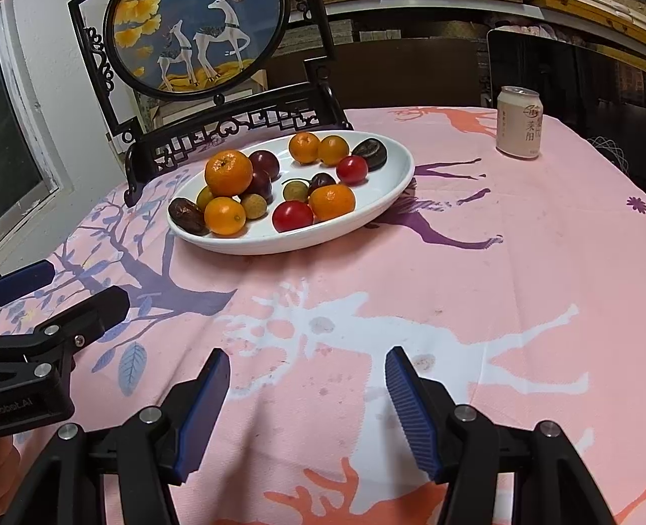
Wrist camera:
The photo places the point at 92,330 at a depth of 10.2 cm.
Of the drink can located at 519,121 and the point at 539,408, the one sitting further away is the drink can located at 519,121.
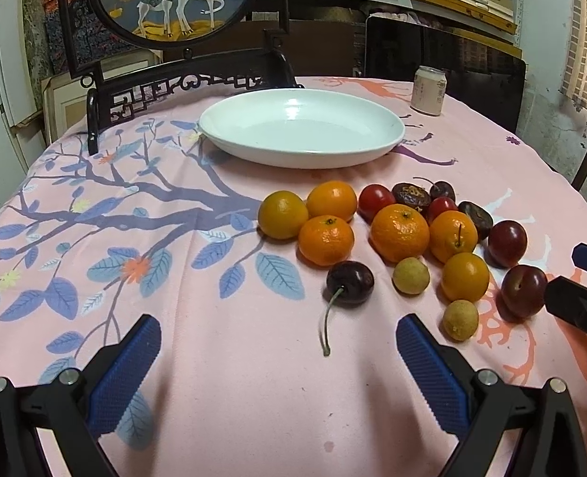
The photo places the stemmed cherry located at 350,283 at a depth of 16.7 cm.
Of the pale drink can located at 429,89 and the empty white oval dish located at 301,128, the one sitting further away is the pale drink can.
